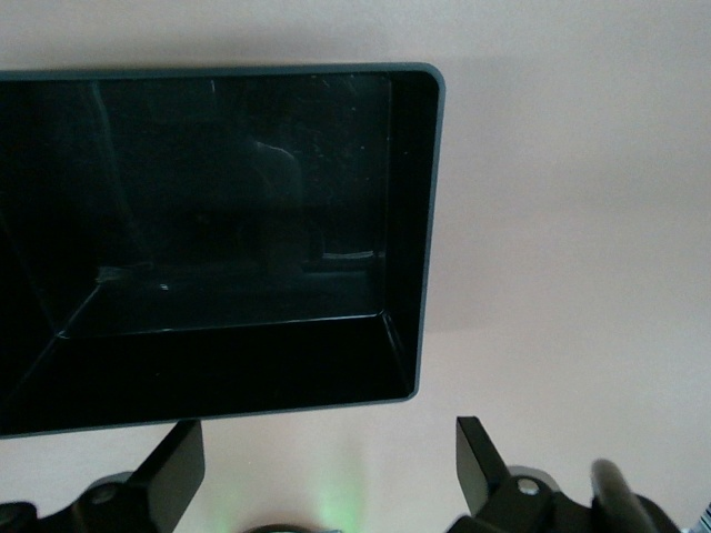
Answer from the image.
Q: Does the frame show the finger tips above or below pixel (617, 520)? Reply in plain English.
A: In the frame, the finger tips are above pixel (617, 520).
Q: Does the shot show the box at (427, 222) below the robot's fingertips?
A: No.
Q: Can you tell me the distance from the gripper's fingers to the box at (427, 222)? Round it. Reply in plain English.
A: 14 cm.
